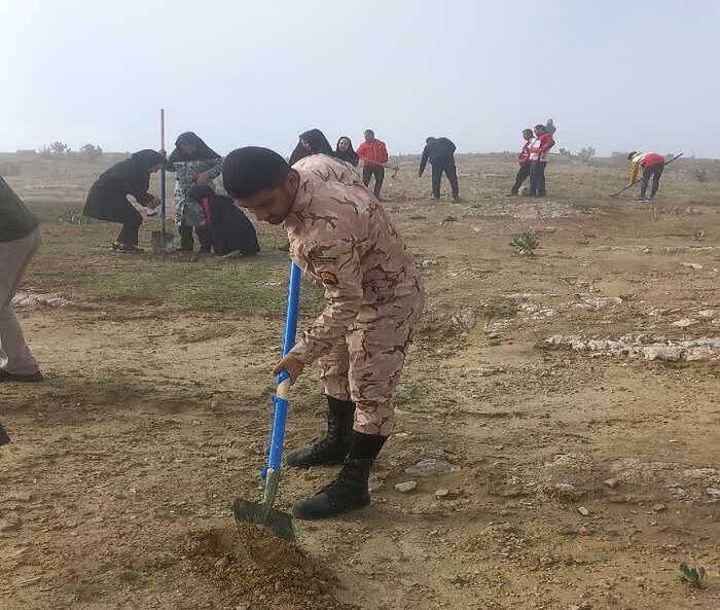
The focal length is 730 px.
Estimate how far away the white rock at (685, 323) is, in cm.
525.4
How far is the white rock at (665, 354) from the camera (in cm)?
472.7
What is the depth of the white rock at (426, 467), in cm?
336.5
